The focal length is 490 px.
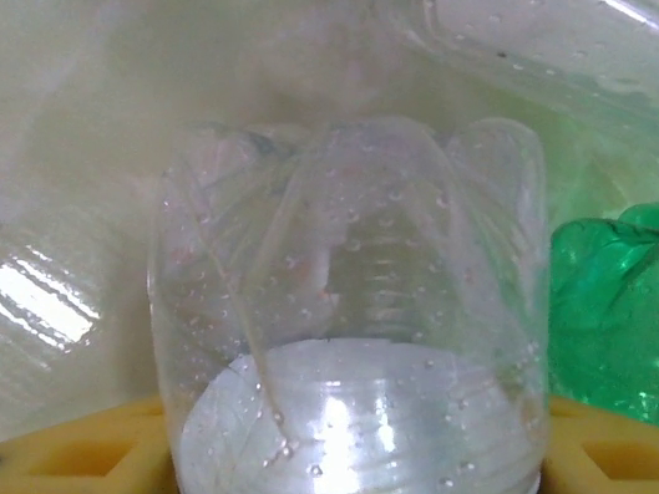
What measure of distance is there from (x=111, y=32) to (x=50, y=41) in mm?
11

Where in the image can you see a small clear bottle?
(349,340)

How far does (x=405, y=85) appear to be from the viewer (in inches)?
4.09

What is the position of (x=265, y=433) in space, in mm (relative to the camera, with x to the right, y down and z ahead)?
(-8, 23, 62)

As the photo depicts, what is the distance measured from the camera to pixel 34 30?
0.09 meters

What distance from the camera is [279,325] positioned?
0.229ft

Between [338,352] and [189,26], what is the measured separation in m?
0.07

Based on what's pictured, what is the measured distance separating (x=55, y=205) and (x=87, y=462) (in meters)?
0.05

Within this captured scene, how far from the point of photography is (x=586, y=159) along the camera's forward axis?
11.6 cm

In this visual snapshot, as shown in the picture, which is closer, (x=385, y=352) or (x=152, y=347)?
(x=385, y=352)

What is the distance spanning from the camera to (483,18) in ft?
0.34

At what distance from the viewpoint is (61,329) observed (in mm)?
98

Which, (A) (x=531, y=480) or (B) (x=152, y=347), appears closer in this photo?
(A) (x=531, y=480)

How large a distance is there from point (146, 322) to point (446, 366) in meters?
0.06

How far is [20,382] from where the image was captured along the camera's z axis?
3.85 inches

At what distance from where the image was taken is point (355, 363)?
0.212ft

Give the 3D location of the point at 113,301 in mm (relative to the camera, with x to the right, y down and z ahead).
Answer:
(-43, 11, 99)

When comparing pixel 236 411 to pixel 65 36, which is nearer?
pixel 236 411
